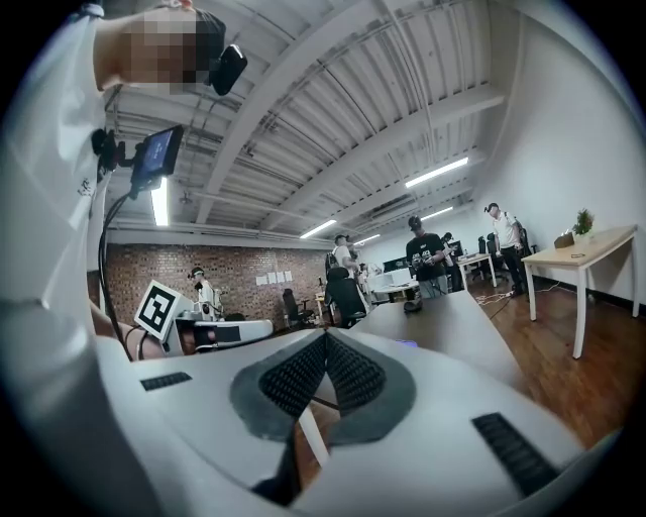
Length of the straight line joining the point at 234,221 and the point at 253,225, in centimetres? approx 58.9 centimetres
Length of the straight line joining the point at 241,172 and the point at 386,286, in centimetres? approx 317.1 centimetres
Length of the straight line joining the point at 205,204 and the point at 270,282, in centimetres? approx 258.6 centimetres
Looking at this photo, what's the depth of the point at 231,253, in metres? I'd estimate 3.454 metres.
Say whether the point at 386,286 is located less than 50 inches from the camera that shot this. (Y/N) N
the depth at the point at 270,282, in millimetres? Approximately 4059 millimetres.
